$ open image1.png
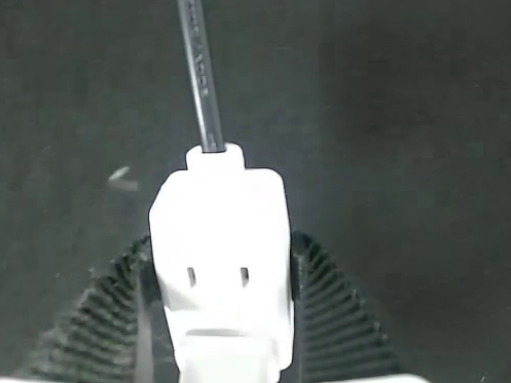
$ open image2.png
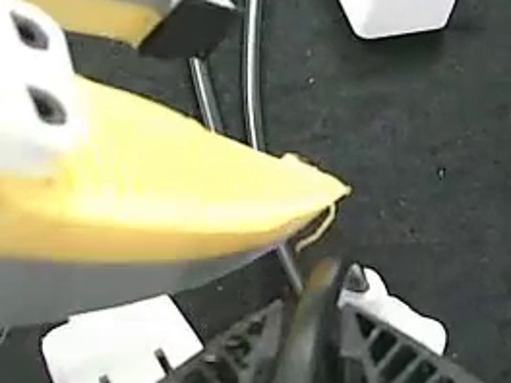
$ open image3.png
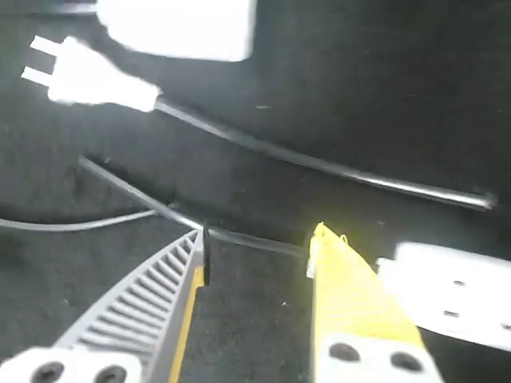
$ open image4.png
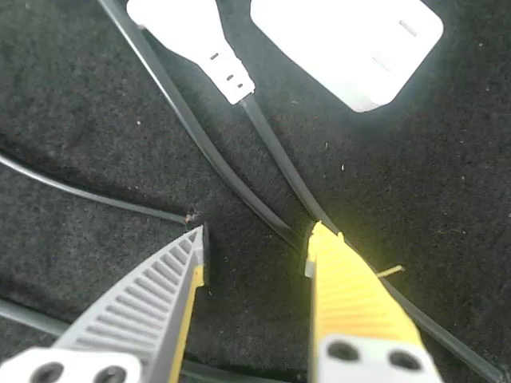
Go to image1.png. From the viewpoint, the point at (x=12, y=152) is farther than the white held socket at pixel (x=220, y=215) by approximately 3 inches.
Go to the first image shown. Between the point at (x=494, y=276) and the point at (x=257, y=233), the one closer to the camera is the point at (x=257, y=233).
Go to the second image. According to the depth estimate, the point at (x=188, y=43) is 6 inches from the camera.
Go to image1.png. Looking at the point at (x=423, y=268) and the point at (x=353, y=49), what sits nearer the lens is the point at (x=353, y=49).
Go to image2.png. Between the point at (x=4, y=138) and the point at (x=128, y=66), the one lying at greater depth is the point at (x=128, y=66).
